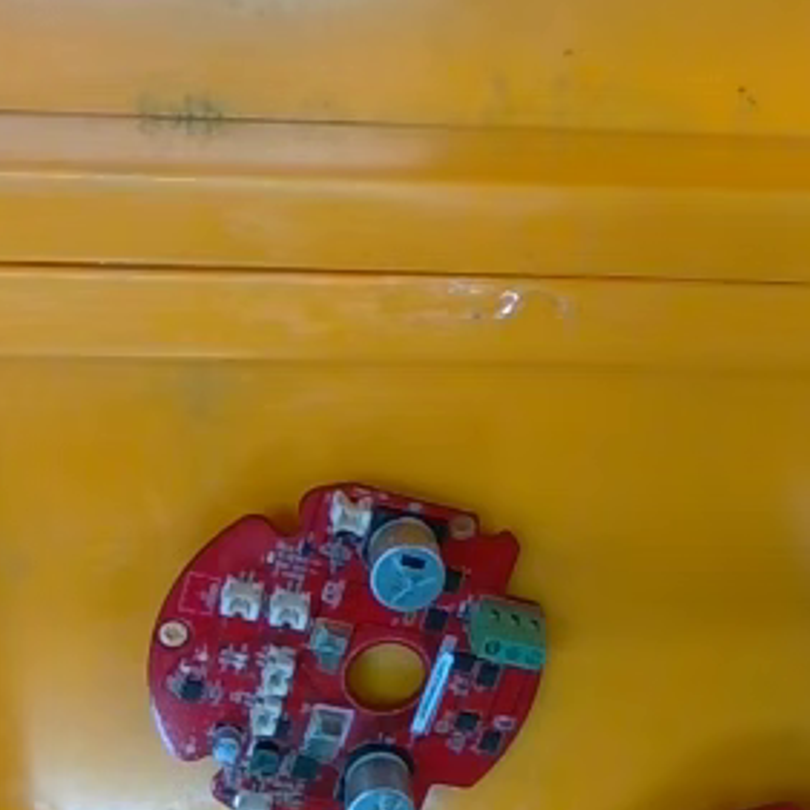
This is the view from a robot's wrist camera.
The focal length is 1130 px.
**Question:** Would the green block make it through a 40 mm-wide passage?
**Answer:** yes

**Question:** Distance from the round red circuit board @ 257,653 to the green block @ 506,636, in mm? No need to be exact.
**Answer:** 57

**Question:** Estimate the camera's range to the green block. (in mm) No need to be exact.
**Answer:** 263

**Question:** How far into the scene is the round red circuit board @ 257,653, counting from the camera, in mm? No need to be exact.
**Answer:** 259

